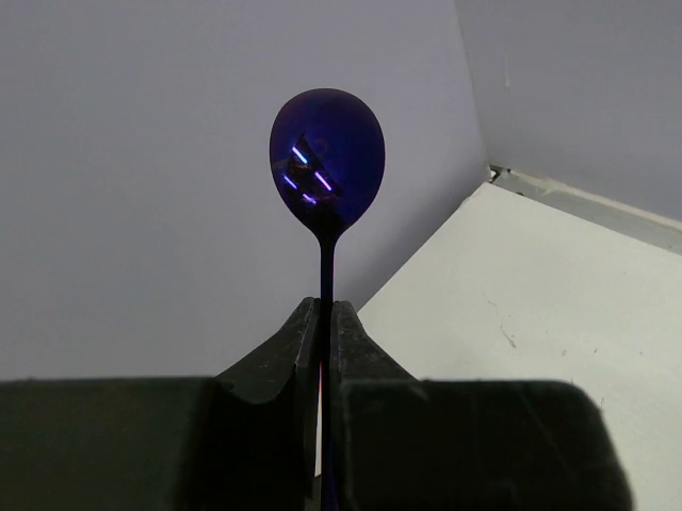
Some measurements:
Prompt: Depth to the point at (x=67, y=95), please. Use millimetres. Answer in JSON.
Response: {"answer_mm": 223}

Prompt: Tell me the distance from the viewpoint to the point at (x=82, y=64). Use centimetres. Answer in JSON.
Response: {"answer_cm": 22.2}

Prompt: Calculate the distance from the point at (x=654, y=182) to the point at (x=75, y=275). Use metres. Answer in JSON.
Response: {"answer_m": 0.439}

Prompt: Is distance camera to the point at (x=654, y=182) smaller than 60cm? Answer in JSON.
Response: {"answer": true}

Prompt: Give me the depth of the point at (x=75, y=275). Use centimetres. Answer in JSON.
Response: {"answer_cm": 26.6}

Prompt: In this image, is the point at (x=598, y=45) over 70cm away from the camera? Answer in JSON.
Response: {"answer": false}

